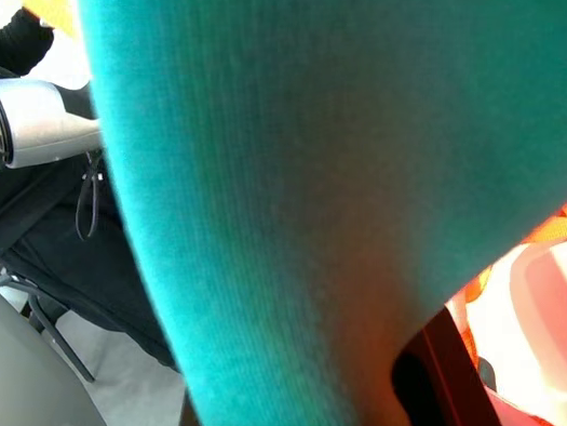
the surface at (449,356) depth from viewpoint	0.06 metres
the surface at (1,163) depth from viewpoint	0.30 metres
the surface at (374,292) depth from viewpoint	0.06 metres
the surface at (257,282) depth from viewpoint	0.05 metres
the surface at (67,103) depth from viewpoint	0.34 metres
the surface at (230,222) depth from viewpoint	0.05 metres
